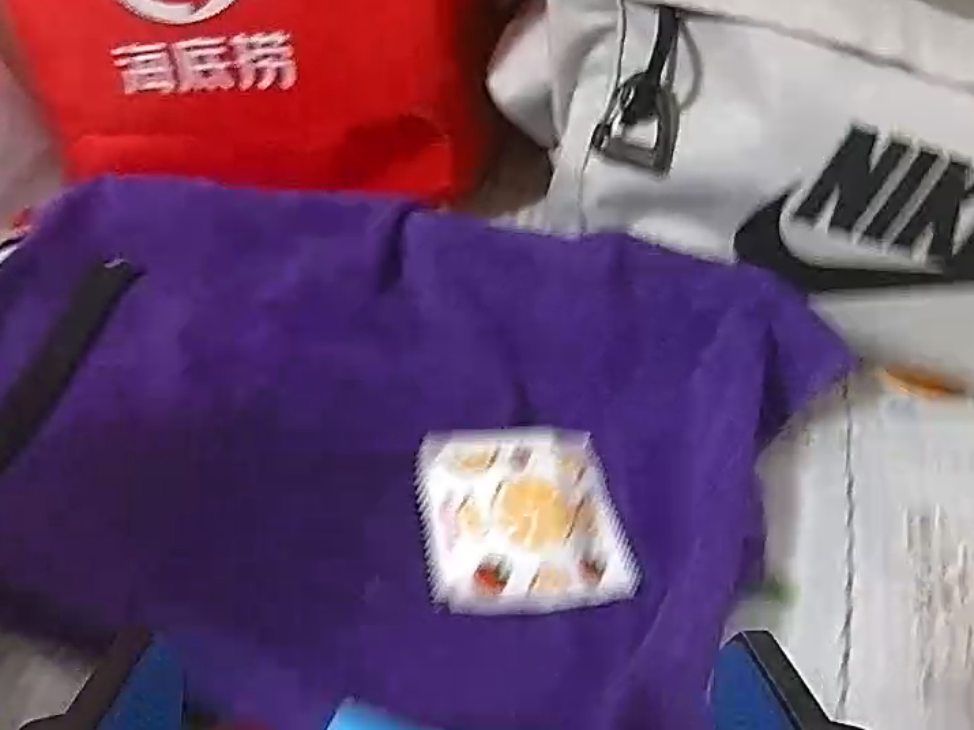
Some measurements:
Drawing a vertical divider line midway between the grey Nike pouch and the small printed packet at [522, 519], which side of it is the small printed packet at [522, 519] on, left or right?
left
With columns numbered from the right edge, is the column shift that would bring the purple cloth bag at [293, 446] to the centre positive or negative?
negative
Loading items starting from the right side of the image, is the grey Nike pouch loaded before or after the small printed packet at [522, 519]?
before
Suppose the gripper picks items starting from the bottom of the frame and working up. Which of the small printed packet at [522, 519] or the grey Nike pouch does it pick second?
the grey Nike pouch
